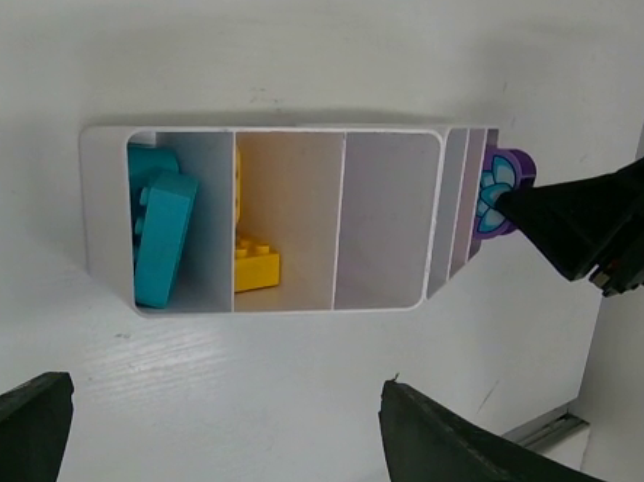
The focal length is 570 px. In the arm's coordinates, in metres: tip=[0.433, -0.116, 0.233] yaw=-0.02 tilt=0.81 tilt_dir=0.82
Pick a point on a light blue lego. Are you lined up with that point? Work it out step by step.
Light blue lego: at (166, 201)
Where the gripper would land if it went straight down: (17, 256)
Offset right in the picture ≈ 0.053 m
Offset up in the picture ≈ 0.034 m
Picture right, in the arm's axes = (cos(yaw), sin(yaw)) = (cos(-0.02), sin(-0.02)) = (1.000, -0.020)
Picture up, in the arm's axes = (-sin(yaw), cos(yaw)) = (0.020, 1.000)
Move = offset right · picture right + offset up · picture up = 0.053 · (1.000, -0.020) + 0.034 · (0.020, 1.000) = (0.054, 0.033) m
New position = tip + move = (0.433, -0.116) + (0.054, 0.033) = (0.487, -0.083) m
Distance to move = √(0.054² + 0.033²) = 0.063 m
Lined up (within 0.02 m)? 0.063 ≥ 0.02, so no
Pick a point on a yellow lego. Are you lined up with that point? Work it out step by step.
Yellow lego: at (256, 262)
Where the gripper would land if it went straight down: (17, 256)
Offset right in the picture ≈ 0.117 m
Offset up in the picture ≈ -0.006 m
Picture right, in the arm's axes = (cos(yaw), sin(yaw)) = (cos(-0.02), sin(-0.02)) = (1.000, -0.020)
Picture up, in the arm's axes = (-sin(yaw), cos(yaw)) = (0.020, 1.000)
Move = offset right · picture right + offset up · picture up = 0.117 · (1.000, -0.020) + (-0.006) · (0.020, 1.000) = (0.117, -0.008) m
New position = tip + move = (0.433, -0.116) + (0.117, -0.008) = (0.550, -0.124) m
Distance to move = √(0.117² + (-0.008)²) = 0.117 m
Lined up (within 0.02 m)? 0.117 ≥ 0.02, so no
